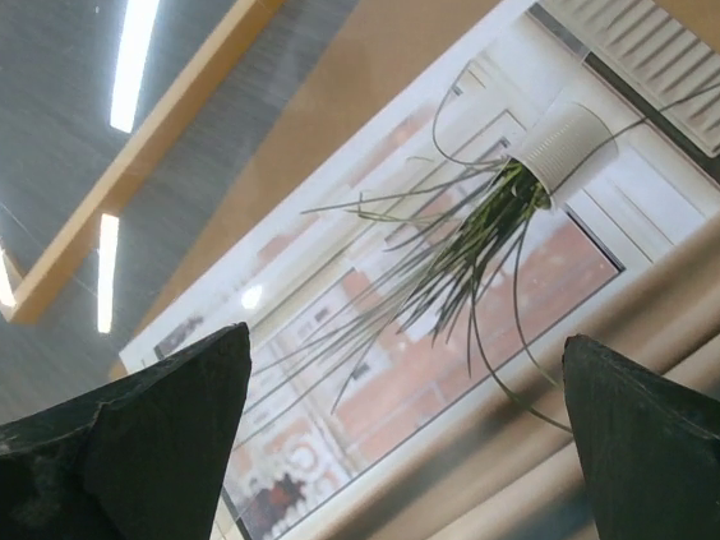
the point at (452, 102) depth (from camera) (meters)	0.325
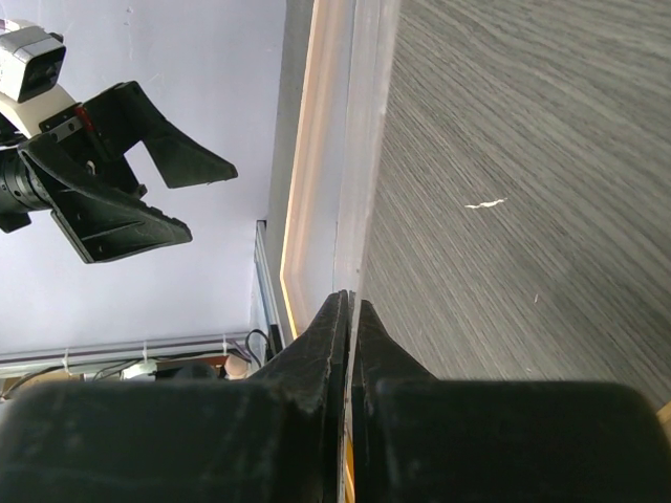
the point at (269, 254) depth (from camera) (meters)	0.661
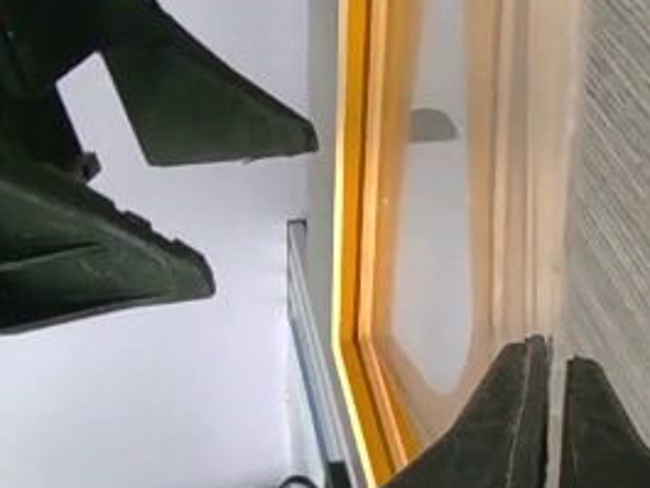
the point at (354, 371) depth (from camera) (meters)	0.460
